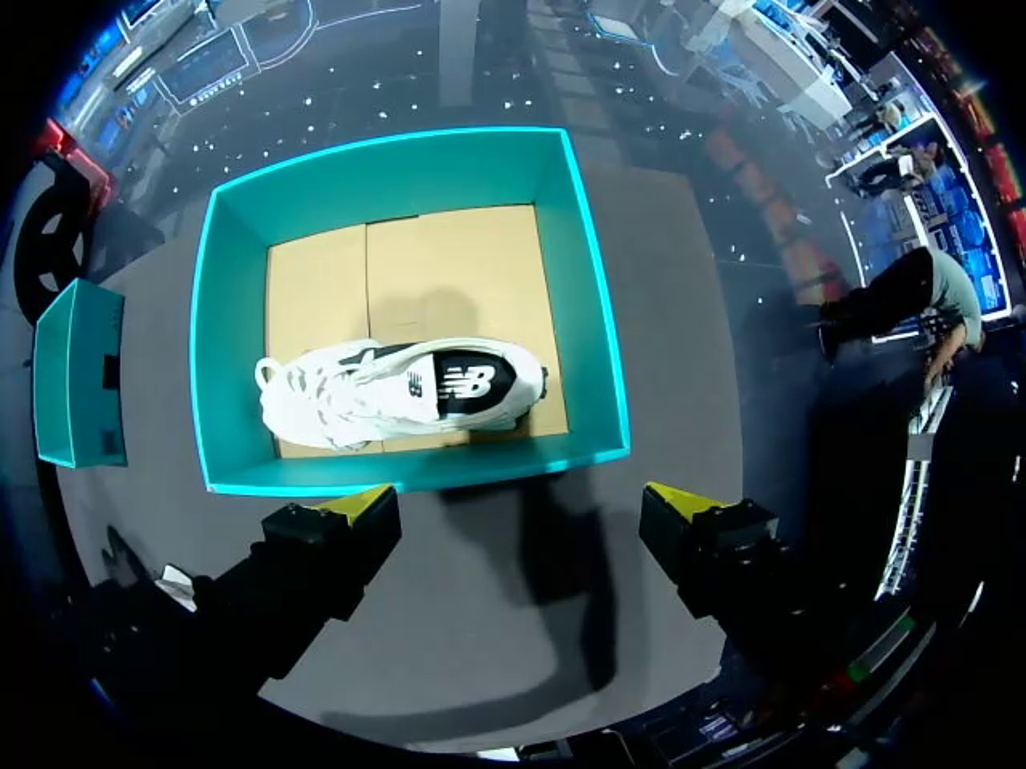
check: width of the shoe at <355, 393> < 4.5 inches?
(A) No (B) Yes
(B)
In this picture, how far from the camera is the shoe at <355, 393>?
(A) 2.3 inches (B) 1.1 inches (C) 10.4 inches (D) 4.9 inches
(C)
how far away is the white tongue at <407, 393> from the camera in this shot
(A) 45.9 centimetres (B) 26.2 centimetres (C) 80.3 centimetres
(B)
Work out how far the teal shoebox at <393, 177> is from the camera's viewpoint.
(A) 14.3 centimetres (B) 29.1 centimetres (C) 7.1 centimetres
(B)
